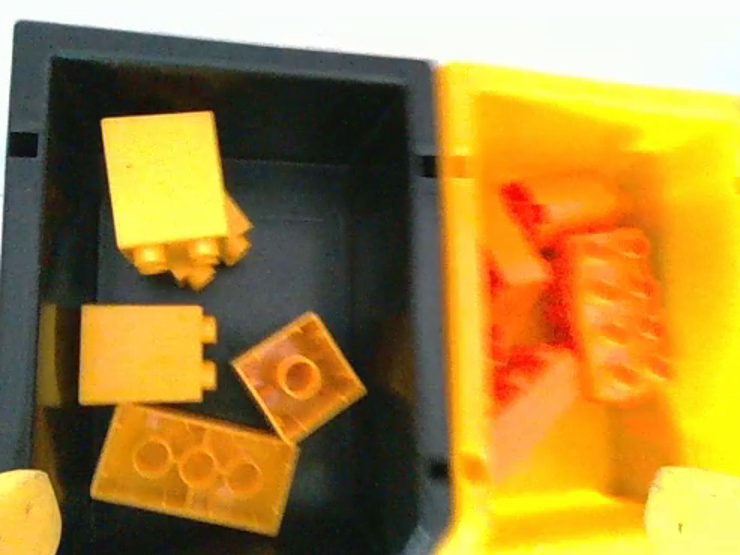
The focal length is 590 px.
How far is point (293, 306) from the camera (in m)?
0.239
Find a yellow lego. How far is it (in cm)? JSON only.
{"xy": [141, 351], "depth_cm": 19.2}
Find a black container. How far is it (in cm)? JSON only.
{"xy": [326, 134], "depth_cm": 21.6}
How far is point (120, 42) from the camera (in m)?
0.161
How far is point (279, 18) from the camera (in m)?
0.255
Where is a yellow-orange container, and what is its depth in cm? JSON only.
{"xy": [562, 522], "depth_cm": 22.7}
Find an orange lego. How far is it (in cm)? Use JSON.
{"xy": [168, 462], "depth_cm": 20.0}
